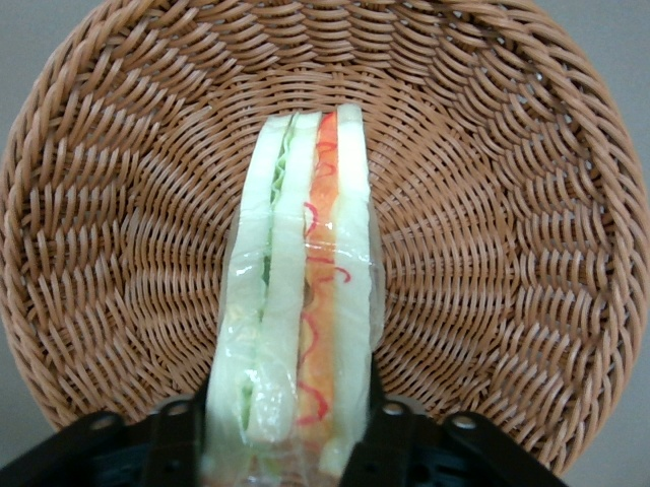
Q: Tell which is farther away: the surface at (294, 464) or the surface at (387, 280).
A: the surface at (387, 280)
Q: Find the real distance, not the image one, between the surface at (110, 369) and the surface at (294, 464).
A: about 152 millimeters
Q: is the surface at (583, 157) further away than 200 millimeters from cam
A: no
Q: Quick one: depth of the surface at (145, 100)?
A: about 192 millimeters
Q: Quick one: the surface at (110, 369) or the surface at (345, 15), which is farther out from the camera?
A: the surface at (110, 369)
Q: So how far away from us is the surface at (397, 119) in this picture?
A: about 200 millimeters
